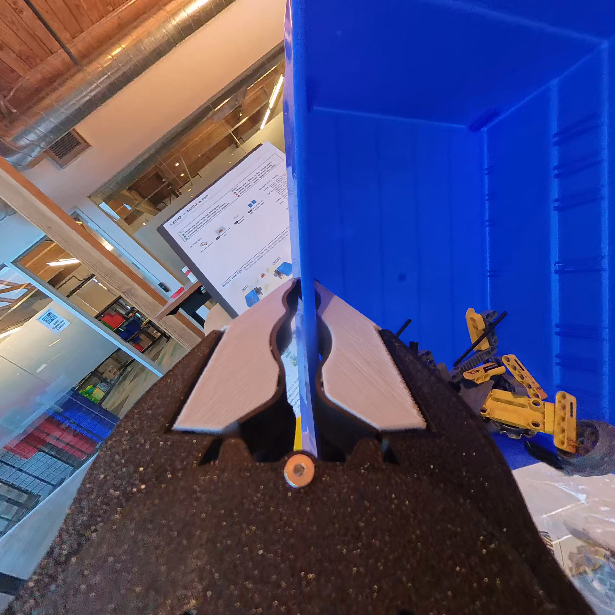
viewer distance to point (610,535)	250 millimeters
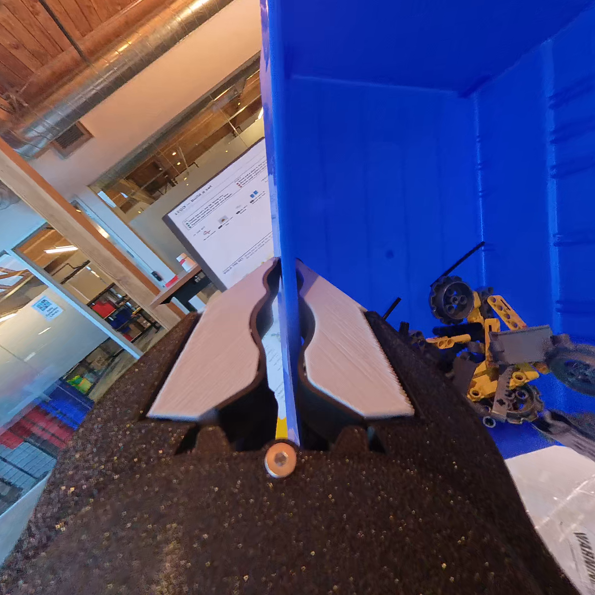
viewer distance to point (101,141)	3024 millimeters
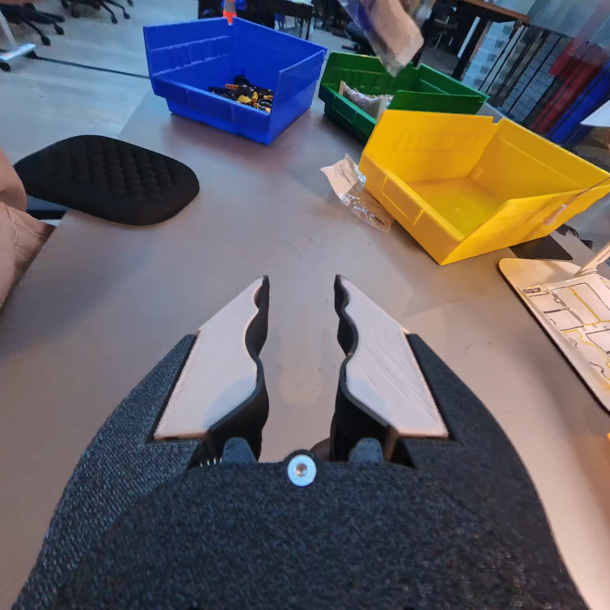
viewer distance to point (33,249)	238 millimeters
